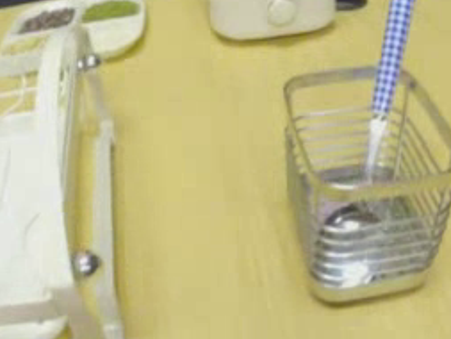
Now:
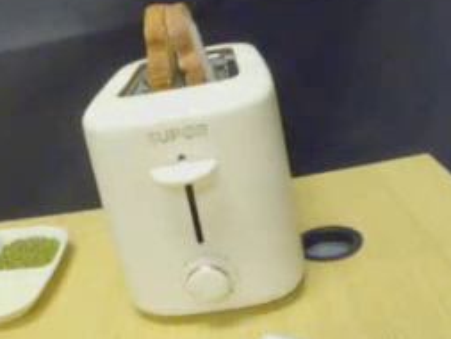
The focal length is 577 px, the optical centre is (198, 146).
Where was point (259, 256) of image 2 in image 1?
out of view
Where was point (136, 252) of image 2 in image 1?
out of view
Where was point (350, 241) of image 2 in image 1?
[358, 1]
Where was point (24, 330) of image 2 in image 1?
[132, 61]
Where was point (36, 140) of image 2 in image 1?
out of view
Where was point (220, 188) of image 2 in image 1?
out of view
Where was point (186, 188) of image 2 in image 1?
out of view
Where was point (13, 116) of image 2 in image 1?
out of view
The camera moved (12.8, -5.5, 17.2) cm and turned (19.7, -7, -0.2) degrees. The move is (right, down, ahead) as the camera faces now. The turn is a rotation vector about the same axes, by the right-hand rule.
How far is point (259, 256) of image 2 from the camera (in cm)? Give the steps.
Same point in image 1: out of view, so can't triangulate
Depth by eye ≈ 32.6 cm
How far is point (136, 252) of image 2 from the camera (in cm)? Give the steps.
Same point in image 1: out of view, so can't triangulate
Depth by eye ≈ 33.4 cm
